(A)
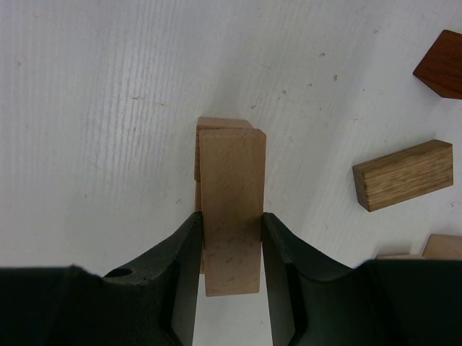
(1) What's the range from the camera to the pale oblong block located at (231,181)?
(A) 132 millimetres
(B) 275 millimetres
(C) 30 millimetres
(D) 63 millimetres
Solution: A
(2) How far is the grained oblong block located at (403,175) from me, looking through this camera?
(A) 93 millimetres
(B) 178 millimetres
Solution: B
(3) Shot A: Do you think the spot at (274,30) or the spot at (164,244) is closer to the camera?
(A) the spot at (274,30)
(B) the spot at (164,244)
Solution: B
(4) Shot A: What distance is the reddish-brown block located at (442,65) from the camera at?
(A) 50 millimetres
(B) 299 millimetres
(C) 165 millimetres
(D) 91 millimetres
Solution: C
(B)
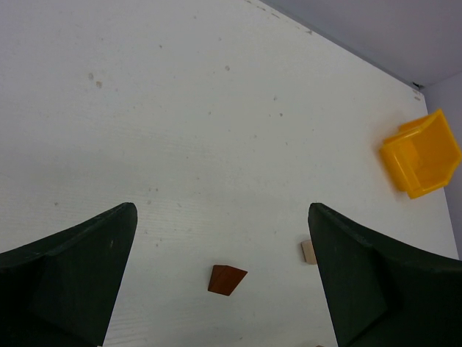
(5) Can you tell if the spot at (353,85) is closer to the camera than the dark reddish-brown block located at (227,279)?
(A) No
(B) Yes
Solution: A
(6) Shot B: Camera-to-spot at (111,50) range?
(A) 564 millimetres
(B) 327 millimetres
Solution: B
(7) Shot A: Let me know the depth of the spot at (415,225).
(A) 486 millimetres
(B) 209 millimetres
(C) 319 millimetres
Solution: B
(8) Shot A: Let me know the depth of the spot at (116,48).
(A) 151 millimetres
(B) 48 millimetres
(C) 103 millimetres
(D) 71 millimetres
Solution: A
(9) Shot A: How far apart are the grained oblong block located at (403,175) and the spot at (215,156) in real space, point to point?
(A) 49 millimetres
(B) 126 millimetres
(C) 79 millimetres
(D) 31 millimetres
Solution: B
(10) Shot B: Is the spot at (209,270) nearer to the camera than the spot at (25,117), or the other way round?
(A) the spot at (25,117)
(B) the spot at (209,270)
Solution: A
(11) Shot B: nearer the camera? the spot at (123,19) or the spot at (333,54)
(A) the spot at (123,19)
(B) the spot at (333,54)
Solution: A
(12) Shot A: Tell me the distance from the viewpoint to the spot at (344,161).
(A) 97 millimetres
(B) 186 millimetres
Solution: B
